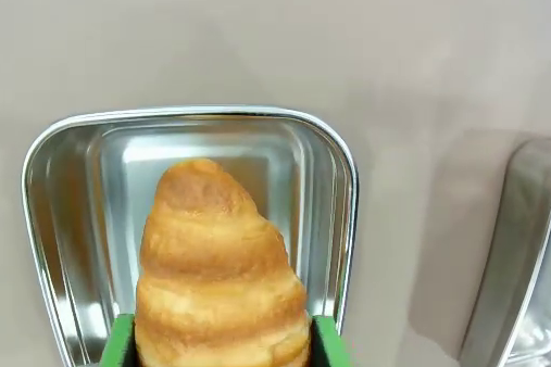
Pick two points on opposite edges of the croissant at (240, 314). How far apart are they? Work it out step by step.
Physical span ≈ 5.4 cm
Edge pixels: (135, 314), (307, 314)
Span in the image = 307 − 135 = 172 px
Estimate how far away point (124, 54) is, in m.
0.175
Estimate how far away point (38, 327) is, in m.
0.235
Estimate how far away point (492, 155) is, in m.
0.183
